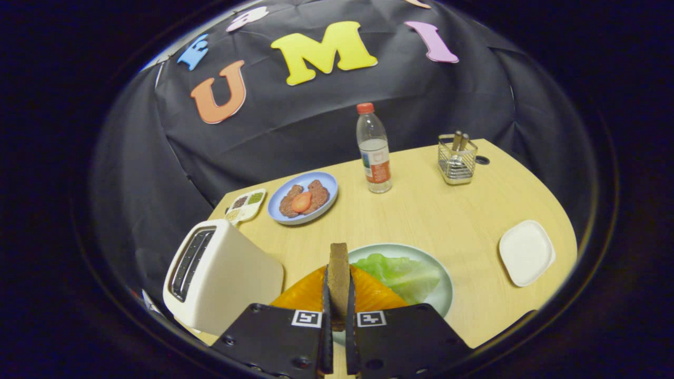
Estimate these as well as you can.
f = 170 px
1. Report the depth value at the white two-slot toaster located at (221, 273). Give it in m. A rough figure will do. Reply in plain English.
Roughly 0.14 m.
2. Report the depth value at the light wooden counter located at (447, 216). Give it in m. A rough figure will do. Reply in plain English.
Roughly 0.29 m.
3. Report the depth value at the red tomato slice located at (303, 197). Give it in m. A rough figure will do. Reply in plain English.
Roughly 0.44 m.
